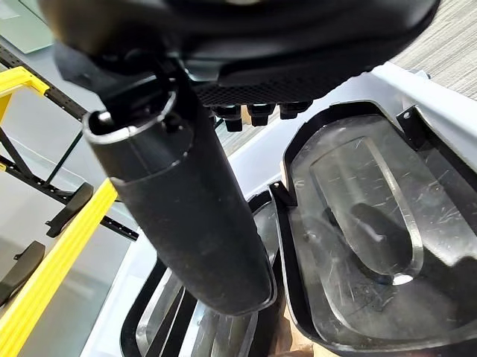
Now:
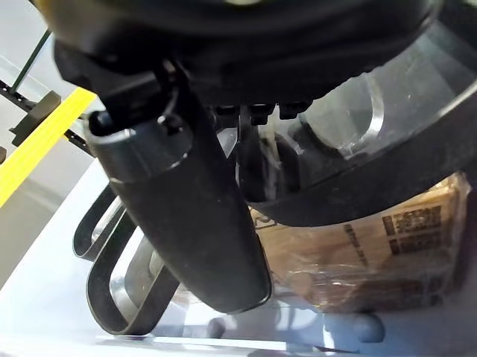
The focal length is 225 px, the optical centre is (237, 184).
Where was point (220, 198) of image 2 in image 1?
on the gripper
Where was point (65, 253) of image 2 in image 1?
out of view
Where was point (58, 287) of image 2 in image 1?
out of view
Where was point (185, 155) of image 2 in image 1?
on the gripper
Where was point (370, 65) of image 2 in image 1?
on the gripper
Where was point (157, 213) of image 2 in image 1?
on the gripper
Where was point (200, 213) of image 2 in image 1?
on the gripper
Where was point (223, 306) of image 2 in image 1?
on the gripper
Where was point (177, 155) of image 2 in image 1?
on the gripper
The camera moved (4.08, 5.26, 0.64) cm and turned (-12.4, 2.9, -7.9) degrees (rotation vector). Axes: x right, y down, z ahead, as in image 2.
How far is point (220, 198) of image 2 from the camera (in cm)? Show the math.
In image 1: it moves with the camera, so can't triangulate
Depth by eye ~ 7.3 cm
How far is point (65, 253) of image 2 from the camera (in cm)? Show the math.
In image 1: out of view, so can't triangulate
Depth by eye ~ 38.3 cm
